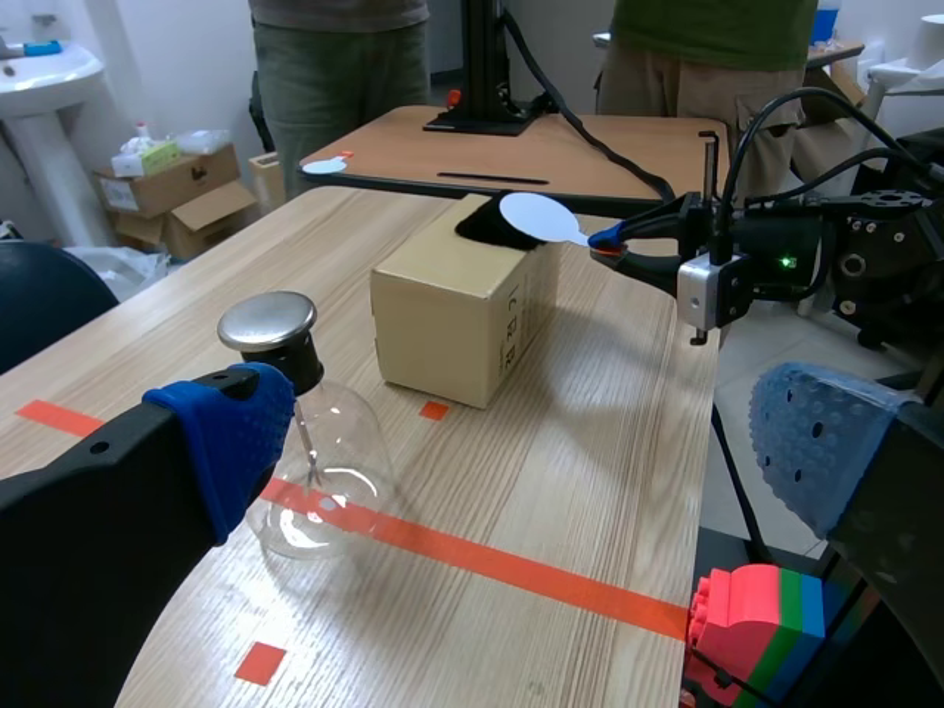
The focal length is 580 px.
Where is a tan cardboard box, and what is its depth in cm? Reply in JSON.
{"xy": [460, 306], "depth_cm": 41.6}
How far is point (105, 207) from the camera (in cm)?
216.9
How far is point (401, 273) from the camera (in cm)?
42.8
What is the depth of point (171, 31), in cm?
207.3
